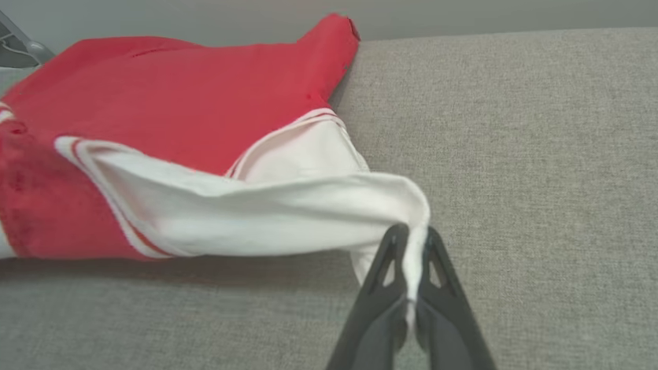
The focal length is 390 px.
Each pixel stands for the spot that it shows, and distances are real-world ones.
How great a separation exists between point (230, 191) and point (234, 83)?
0.555 ft

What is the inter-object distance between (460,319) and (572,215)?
0.441ft

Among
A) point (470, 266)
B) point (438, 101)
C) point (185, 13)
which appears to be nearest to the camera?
point (470, 266)

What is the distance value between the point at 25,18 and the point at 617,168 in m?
0.89

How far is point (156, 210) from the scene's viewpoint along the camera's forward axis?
0.477ft

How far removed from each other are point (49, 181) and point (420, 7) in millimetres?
439

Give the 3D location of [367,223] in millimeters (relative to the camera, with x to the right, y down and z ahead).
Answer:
(12, 12, 119)

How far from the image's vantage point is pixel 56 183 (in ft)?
0.59

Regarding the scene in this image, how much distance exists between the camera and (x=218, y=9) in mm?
580

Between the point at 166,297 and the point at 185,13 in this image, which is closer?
the point at 166,297

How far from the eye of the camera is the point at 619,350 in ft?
0.43

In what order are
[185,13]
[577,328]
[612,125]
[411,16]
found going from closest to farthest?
[577,328], [612,125], [411,16], [185,13]

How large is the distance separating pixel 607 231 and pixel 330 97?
0.611ft

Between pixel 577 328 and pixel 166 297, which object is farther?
pixel 166 297

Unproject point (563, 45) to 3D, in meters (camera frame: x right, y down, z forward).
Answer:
(0.160, -0.097, 0.244)

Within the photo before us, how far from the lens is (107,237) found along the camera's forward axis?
0.595 ft

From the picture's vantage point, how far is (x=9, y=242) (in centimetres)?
19.5

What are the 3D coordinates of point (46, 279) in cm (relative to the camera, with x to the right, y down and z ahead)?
(-15.5, 5.3, 23.6)

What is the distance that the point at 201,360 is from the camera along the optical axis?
18.0cm

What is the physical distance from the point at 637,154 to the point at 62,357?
0.31 m

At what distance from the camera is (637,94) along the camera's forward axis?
19.9cm

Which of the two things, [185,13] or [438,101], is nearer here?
[438,101]

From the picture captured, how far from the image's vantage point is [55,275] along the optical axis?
0.772 feet
